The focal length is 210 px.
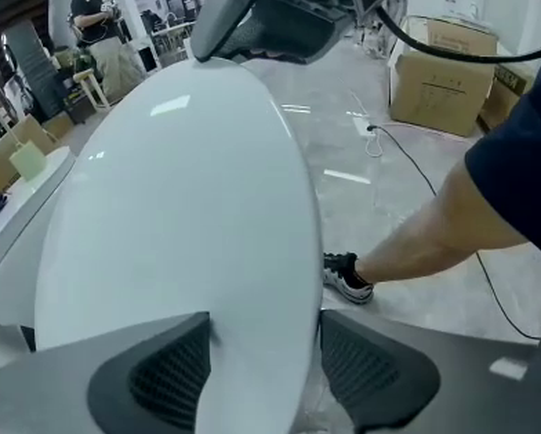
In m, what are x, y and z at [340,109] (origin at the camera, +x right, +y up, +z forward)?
(0.519, 0.790, 1.401)

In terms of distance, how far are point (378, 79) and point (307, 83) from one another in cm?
75.1

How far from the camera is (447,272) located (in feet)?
2.117

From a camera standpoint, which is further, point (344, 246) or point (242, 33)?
point (344, 246)

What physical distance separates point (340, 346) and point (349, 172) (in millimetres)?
1037

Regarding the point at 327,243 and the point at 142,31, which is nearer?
the point at 327,243

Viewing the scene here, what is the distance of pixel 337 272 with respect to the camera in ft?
2.117

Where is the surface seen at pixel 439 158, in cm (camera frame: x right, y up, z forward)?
(97.0, 33.0, 98.6)

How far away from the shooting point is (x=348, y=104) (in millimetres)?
1445

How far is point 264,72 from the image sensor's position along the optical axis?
2107mm

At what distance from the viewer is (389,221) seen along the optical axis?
2.665 ft

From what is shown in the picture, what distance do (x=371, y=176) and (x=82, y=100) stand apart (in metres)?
4.226

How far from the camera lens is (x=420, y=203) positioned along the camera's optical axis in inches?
33.12

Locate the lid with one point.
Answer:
(184, 221)

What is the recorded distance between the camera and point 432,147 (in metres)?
1.047

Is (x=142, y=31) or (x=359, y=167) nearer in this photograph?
(x=359, y=167)

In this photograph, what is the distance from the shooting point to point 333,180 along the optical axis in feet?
3.223

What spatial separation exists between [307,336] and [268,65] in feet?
9.105
